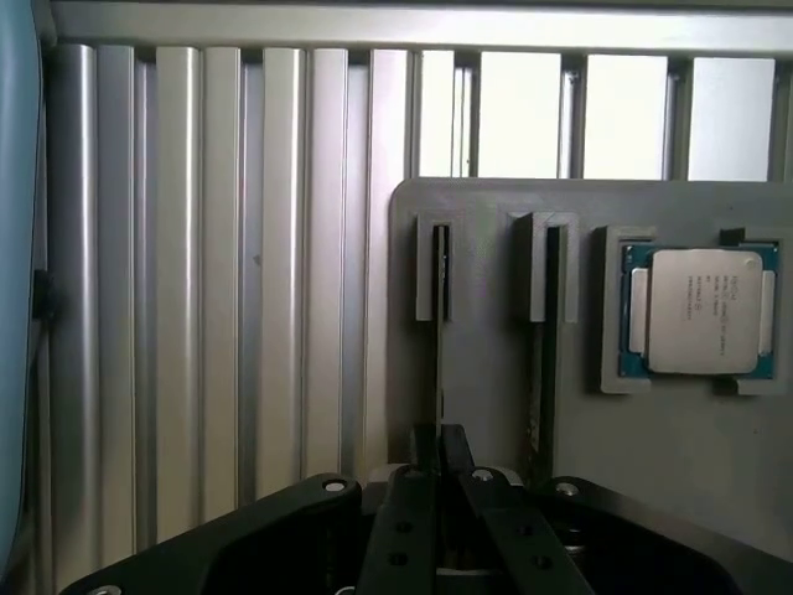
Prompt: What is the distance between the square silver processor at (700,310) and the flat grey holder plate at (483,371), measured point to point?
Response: Approximately 7.5cm.

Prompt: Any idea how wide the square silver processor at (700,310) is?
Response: About 3.7cm across.

